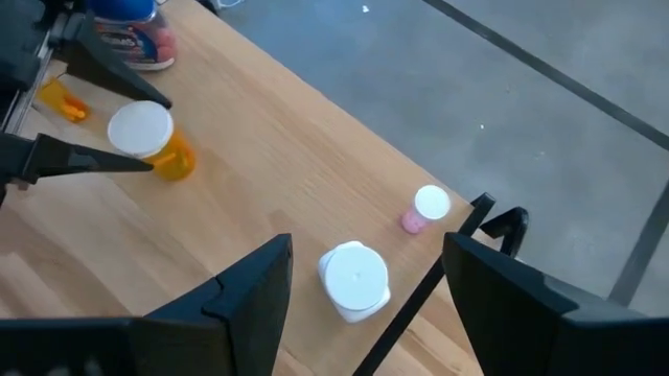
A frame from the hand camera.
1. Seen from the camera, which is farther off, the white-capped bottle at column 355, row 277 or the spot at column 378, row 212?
spot at column 378, row 212
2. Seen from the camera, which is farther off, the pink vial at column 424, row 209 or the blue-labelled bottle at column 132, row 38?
blue-labelled bottle
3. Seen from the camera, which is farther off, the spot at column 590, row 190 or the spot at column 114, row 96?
spot at column 590, row 190
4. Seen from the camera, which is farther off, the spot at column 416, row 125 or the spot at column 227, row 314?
spot at column 416, row 125
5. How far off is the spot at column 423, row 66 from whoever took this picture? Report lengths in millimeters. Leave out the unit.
1590
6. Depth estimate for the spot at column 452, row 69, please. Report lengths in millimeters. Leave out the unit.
1592
